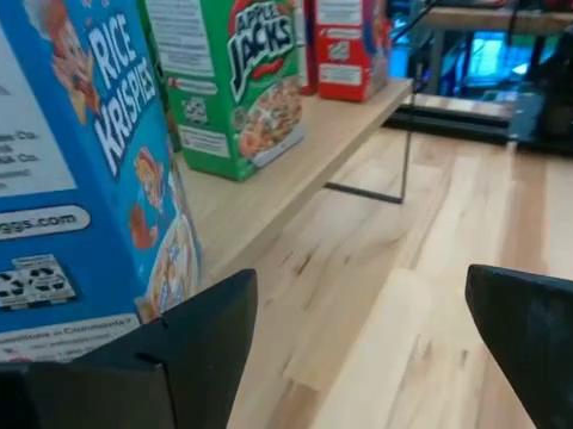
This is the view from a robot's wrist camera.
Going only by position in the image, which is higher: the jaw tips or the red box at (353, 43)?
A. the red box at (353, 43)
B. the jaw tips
A
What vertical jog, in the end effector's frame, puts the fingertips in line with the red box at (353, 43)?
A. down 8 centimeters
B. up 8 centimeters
B
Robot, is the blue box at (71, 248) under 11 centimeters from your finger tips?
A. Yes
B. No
A
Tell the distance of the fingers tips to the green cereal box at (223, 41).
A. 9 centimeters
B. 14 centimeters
B
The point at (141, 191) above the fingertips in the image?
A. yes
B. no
A
